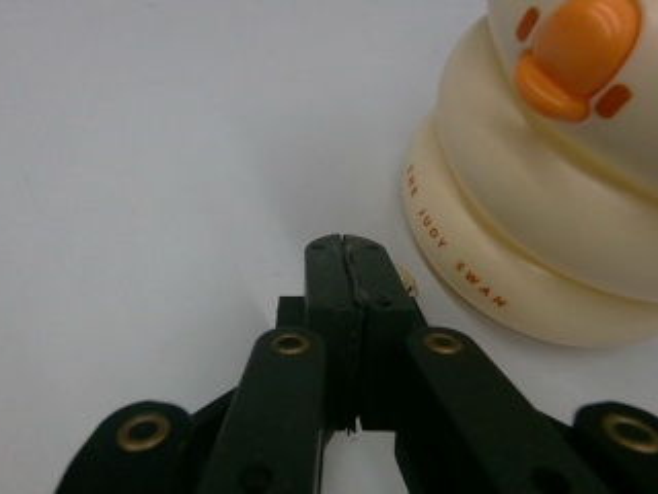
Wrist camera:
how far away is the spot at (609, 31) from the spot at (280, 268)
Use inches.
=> Roughly 4in.
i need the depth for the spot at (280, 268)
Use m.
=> Roughly 0.15m.
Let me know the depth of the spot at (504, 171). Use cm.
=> Roughly 11cm.
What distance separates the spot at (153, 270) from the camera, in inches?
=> Roughly 5in.
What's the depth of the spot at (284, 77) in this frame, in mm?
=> Roughly 195mm.
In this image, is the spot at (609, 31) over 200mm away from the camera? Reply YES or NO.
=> NO.
